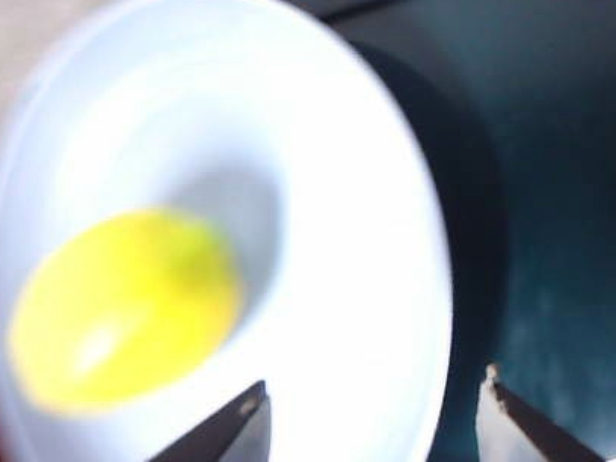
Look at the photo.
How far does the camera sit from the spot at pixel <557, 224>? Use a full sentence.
The spot at pixel <557, 224> lies at roughly 0.178 m from the camera.
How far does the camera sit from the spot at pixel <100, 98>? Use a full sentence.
The spot at pixel <100, 98> lies at roughly 0.253 m from the camera.
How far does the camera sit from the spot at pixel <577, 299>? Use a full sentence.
The spot at pixel <577, 299> lies at roughly 0.176 m from the camera.
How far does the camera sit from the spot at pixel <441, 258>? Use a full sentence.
The spot at pixel <441, 258> lies at roughly 0.169 m from the camera.
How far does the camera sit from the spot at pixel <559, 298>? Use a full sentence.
The spot at pixel <559, 298> lies at roughly 0.178 m from the camera.
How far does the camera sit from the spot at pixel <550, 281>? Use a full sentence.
The spot at pixel <550, 281> lies at roughly 0.180 m from the camera.
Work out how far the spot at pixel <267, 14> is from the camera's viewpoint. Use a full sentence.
Seen from the camera, the spot at pixel <267, 14> lies at a depth of 0.197 m.
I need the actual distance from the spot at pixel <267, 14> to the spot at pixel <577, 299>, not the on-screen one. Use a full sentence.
In the real scene, the spot at pixel <267, 14> and the spot at pixel <577, 299> are separated by 0.116 m, point to point.
